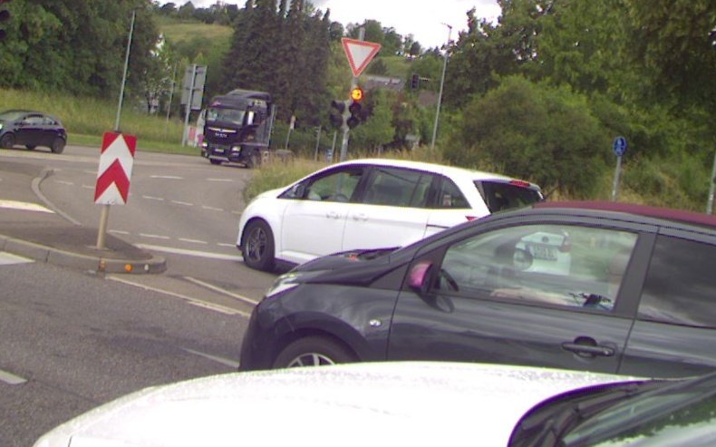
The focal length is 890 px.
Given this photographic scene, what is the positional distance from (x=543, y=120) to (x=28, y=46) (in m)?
39.7

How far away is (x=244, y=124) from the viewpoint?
144 feet

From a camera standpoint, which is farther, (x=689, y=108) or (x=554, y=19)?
(x=554, y=19)

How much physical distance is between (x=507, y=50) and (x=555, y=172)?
18.4 meters

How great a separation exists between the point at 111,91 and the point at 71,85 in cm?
441

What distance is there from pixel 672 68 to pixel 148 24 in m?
62.0

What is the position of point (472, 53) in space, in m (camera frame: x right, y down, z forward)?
(5.65, -8.25, 45.15)

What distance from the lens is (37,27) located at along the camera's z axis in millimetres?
54380

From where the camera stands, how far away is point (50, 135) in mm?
32778

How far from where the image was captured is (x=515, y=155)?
27.0 m

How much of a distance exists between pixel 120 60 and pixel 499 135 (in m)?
41.5

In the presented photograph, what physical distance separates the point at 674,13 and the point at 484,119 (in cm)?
1781

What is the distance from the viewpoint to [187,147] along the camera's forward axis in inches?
2325

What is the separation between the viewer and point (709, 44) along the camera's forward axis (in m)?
12.3

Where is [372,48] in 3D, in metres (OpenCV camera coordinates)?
(0.27, -3.49, 18.40)

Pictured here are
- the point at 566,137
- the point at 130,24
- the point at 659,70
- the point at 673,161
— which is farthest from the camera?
the point at 130,24

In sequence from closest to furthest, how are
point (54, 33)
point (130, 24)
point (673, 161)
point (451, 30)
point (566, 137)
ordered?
point (566, 137) < point (673, 161) < point (451, 30) < point (54, 33) < point (130, 24)

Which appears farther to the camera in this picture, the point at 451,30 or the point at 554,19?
the point at 451,30

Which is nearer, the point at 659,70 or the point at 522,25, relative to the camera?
the point at 659,70

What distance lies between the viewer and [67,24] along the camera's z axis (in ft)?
209

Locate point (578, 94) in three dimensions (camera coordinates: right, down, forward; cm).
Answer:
(693, -401, 2920)

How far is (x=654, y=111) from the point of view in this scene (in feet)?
43.8

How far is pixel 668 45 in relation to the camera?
1256 centimetres
